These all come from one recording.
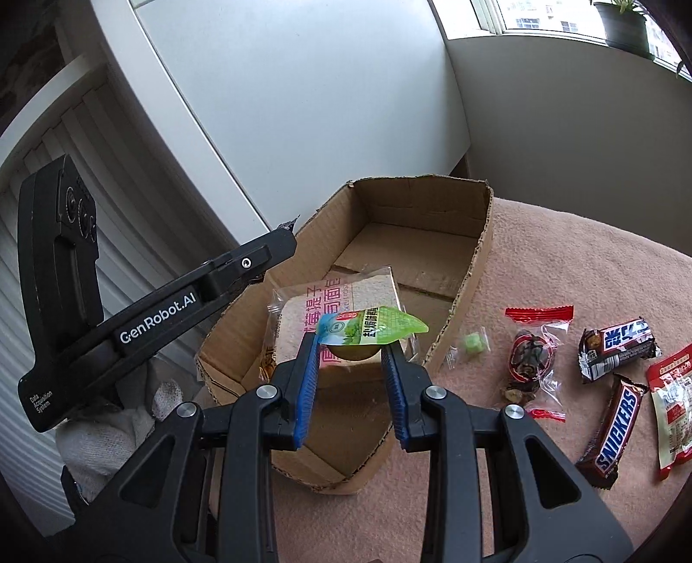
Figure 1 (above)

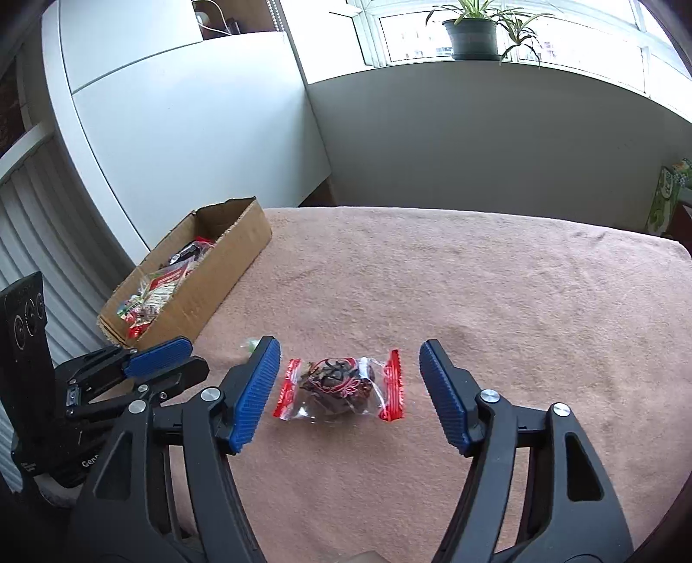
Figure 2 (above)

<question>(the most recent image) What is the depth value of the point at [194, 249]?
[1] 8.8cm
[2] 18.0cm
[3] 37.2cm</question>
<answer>[3]</answer>
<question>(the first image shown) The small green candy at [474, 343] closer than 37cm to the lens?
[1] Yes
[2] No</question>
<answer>[1]</answer>
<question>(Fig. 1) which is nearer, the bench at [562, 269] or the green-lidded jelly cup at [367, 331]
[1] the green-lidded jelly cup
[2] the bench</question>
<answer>[1]</answer>
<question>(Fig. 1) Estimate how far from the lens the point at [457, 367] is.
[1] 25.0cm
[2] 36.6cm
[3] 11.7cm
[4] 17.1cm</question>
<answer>[4]</answer>
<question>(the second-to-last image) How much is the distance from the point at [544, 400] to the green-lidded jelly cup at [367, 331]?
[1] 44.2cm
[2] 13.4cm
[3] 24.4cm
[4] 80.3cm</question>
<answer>[2]</answer>
